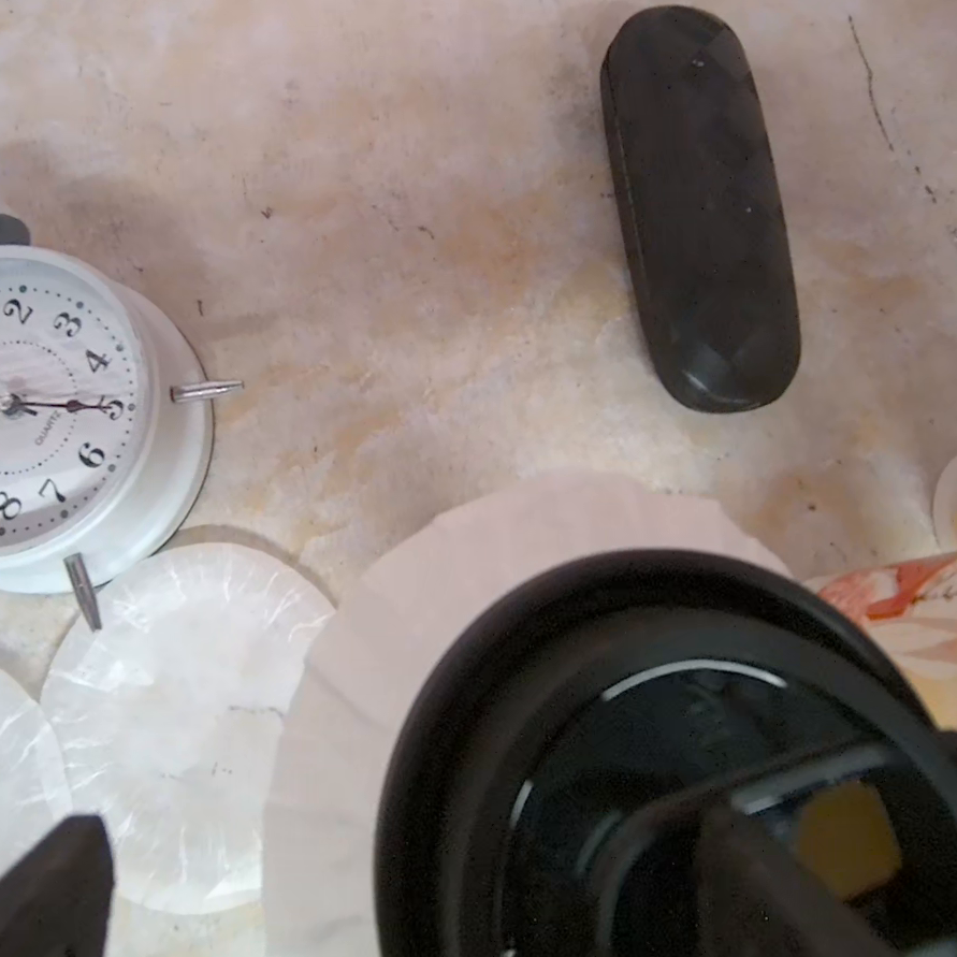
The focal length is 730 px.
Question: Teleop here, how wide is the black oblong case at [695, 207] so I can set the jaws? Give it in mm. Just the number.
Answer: 61

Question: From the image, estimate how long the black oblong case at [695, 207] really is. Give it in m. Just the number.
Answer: 0.161

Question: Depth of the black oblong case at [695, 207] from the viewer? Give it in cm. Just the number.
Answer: 28.0

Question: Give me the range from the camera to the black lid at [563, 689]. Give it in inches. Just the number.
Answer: 3.8

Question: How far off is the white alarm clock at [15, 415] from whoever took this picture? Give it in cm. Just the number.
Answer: 24.6

